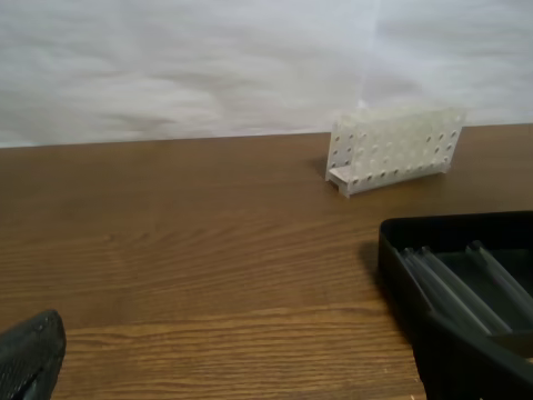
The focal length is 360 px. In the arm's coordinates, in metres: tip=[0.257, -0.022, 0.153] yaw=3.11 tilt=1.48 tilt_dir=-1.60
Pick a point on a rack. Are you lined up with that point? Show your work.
Rack: at (399, 149)
Spot straight below the gripper: below the picture
Error right in the picture ≈ 0.190 m
Error up in the picture ≈ 0.357 m
Picture right, in the arm's axes = (cos(yaw), sin(yaw)) = (cos(3.11), sin(3.11)) = (-1.000, 0.032)
Picture up, in the arm's axes = (-sin(yaw), cos(yaw)) = (-0.032, -1.000)
Move = error right × picture right + error up × picture up = 0.190 × (-1.000, 0.032) + 0.357 × (-0.032, -1.000) = (-0.201, -0.351) m
New position = tip + move = (0.257, -0.022) + (-0.201, -0.351) = (0.056, -0.373) m
Distance to move = √((-0.201)² + (-0.351)²) = 0.404 m
Lined up (within 0.02 m)? 0.404 ≥ 0.02, so no
